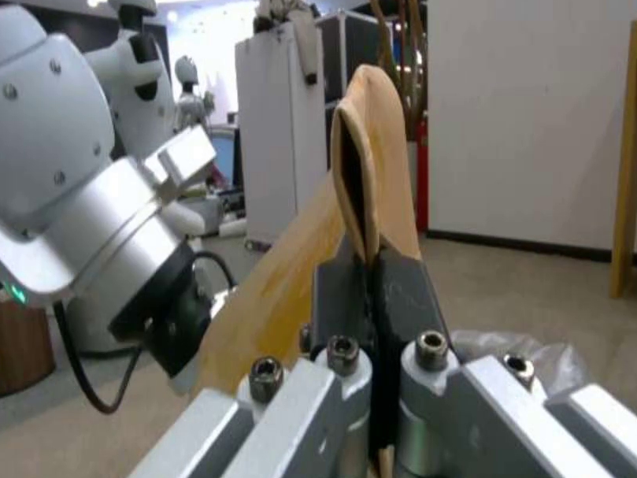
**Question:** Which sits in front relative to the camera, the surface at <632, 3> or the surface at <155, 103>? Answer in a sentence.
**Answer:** For the surface at <632, 3> versus the surface at <155, 103>, closer to the camera is the surface at <155, 103>.

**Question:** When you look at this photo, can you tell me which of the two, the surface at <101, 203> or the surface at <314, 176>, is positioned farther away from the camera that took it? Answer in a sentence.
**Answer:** Comparing the surface at <101, 203> with the surface at <314, 176>, the object at greater depth is the surface at <314, 176>.

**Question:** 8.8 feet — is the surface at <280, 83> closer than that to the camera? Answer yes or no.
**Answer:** Yes

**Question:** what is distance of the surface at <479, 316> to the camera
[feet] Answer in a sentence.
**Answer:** Measured from the camera, the surface at <479, 316> is 4.7 feet away.

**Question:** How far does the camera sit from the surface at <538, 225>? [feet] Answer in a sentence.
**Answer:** From the look of it, the surface at <538, 225> is 6.5 feet from the camera.

